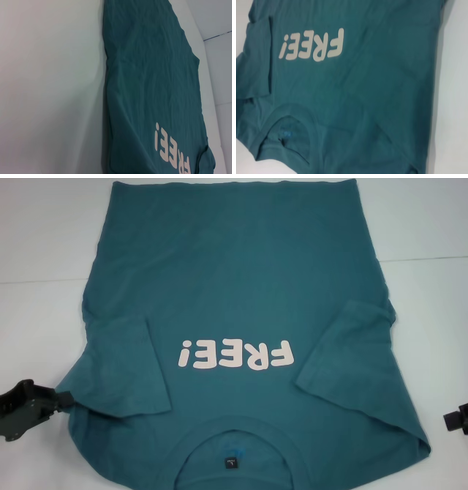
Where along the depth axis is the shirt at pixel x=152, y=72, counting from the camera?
Estimated at 412 millimetres.

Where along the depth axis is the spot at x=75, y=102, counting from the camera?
Estimated at 220 millimetres.

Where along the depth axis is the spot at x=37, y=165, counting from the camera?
Estimated at 168 millimetres.

